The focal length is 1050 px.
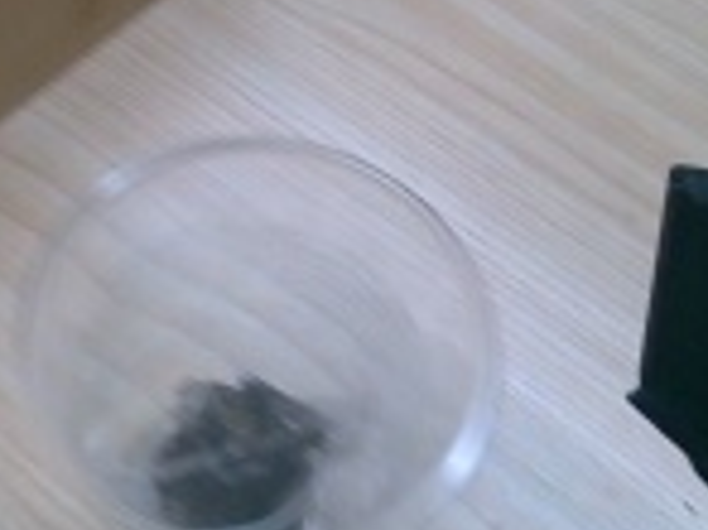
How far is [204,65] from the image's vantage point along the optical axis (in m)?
0.297

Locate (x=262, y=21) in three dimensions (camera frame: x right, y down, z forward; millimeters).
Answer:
(-28, -72, 308)

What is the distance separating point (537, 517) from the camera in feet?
0.828

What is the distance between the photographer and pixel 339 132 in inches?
11.54

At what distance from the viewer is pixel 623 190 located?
0.300 meters

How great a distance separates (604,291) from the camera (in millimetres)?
283

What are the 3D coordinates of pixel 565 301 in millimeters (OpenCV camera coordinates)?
(51, 8, 280)

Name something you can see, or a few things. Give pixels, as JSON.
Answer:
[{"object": "clear plastic cup", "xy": [257, 363]}]

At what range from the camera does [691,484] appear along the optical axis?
26.3 cm

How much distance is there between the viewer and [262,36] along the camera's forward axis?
305 millimetres

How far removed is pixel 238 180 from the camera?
0.181 meters
